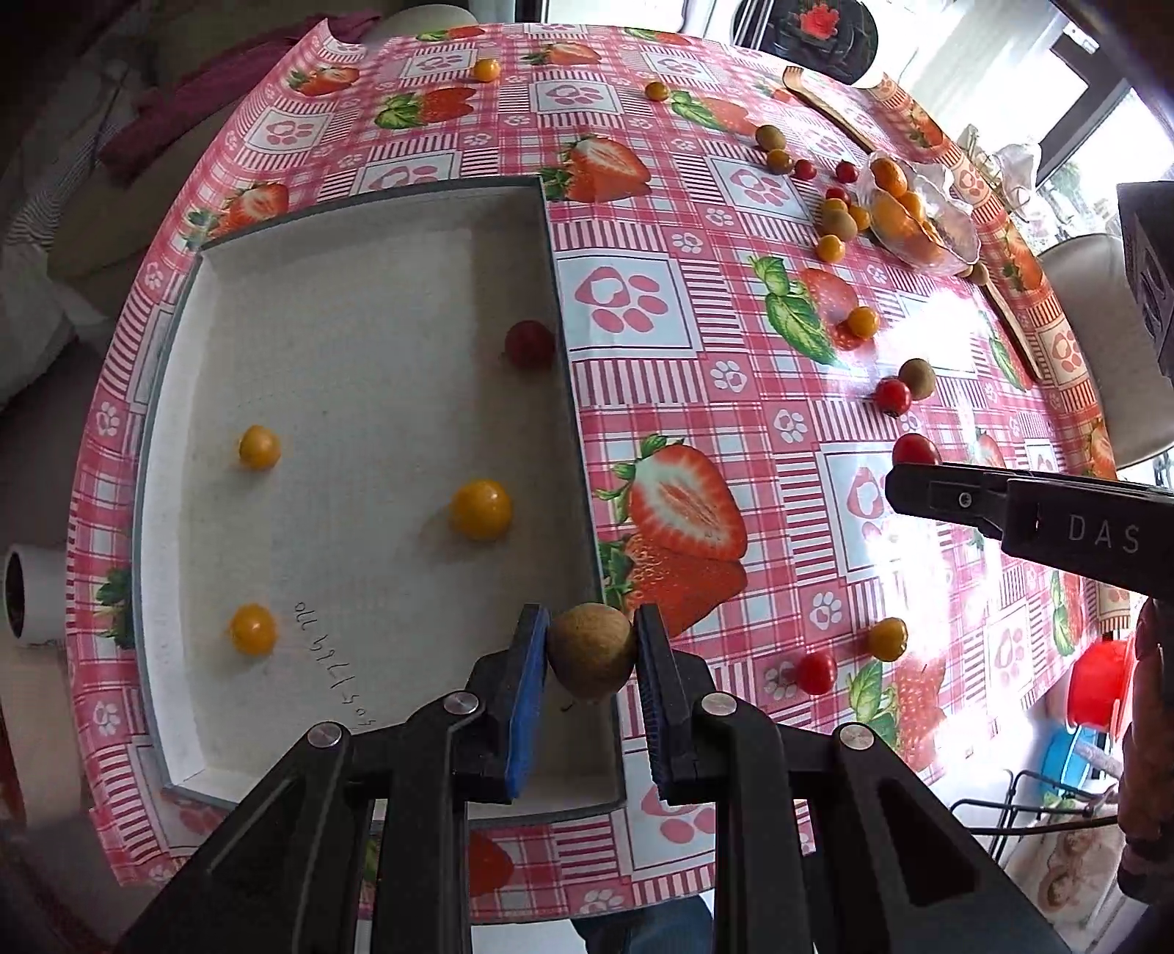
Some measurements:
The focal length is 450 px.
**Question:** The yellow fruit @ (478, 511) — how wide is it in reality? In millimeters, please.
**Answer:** 24

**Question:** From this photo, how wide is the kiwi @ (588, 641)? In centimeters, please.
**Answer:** 2.3

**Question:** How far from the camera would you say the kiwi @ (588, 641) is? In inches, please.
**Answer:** 4.3

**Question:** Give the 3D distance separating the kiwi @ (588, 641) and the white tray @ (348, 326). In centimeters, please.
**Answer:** 19.5

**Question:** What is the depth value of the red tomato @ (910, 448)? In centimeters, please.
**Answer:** 14.5

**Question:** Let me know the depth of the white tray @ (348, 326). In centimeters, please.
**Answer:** 19.5

